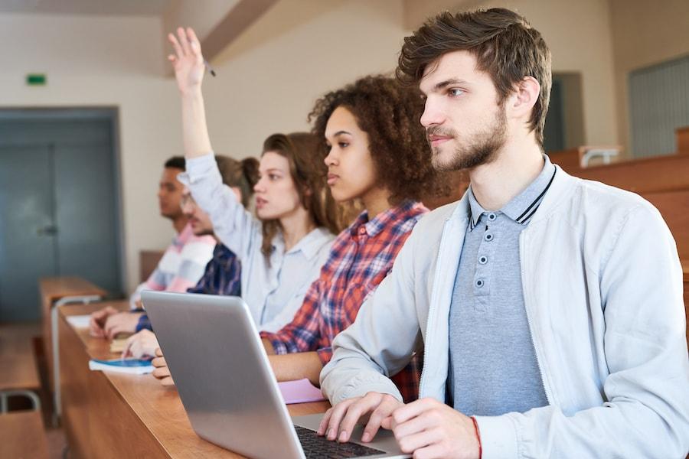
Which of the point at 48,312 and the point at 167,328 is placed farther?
the point at 48,312

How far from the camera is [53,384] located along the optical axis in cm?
532

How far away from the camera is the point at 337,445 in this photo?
1.25m

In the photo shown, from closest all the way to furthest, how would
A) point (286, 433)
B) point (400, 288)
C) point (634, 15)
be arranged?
point (286, 433), point (400, 288), point (634, 15)

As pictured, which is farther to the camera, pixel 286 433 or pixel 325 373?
pixel 325 373

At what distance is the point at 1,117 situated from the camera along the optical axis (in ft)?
34.3

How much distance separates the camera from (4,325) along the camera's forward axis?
1058 cm

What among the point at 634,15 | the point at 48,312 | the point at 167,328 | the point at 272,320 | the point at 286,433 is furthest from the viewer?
the point at 634,15

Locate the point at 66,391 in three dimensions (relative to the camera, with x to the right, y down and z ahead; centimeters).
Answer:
(-119, 69, 378)

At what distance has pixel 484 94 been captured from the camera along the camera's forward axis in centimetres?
143

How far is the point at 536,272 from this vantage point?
1.32 meters

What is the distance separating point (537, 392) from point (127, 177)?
7.24 meters

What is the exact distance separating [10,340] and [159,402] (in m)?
5.29

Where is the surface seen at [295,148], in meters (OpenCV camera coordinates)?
(-0.15, -0.26, 2.80)

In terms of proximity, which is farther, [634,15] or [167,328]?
[634,15]

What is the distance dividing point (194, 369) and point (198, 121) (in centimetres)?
157

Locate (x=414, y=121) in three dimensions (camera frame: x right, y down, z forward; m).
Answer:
(0.17, -0.27, 2.21)

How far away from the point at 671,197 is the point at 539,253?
110 centimetres

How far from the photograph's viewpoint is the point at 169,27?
7836mm

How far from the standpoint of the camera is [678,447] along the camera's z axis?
1.18 meters

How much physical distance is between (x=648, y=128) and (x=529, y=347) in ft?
26.5

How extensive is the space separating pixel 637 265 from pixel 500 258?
24 cm

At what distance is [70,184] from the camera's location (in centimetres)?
1086
